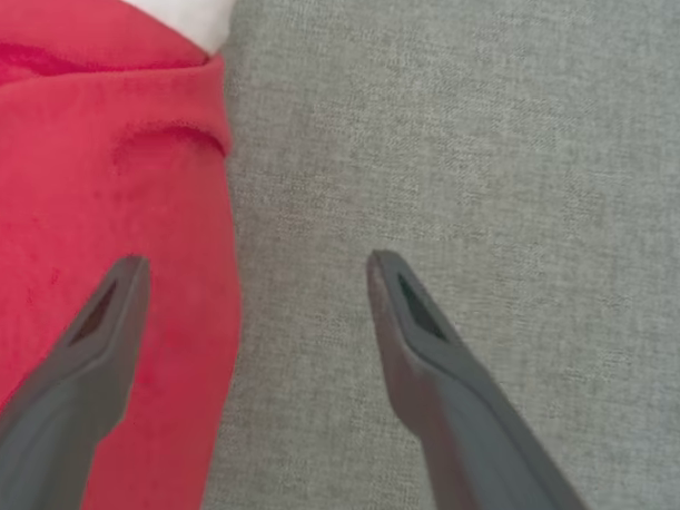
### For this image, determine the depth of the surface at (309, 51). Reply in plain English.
176 mm or so.

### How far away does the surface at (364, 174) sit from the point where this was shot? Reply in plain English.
171 mm from the camera.

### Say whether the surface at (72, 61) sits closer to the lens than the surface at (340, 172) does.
Yes.

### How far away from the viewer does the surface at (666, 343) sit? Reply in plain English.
173 mm or so.

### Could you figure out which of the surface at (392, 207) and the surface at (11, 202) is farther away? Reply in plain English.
The surface at (392, 207).

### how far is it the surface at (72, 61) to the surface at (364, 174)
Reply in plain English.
My estimate is 88 mm.

